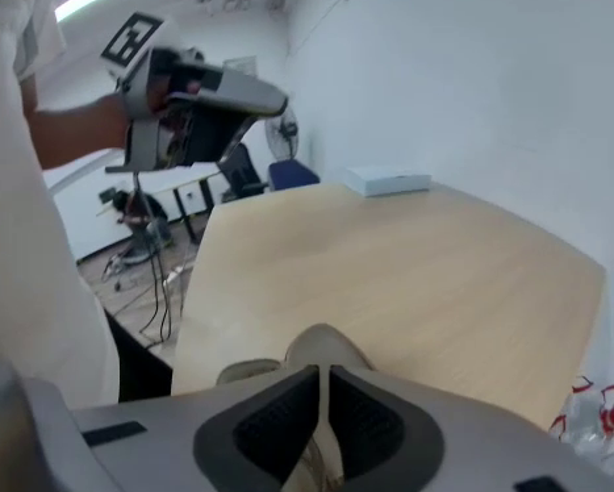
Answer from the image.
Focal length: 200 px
the surface at (288, 126) further from lens than the surface at (211, 358)
Reply YES or NO.
YES

the surface at (446, 120) further from lens than the surface at (270, 250)
Reply YES or NO.
YES

the surface at (459, 367) further from lens than the surface at (203, 359)
Reply YES or NO.
NO

Find the depth of the surface at (438, 308).
241 mm or so.

Please compute the straight-line distance between the surface at (459, 367) and the surface at (203, 359).
Just about 321 mm.

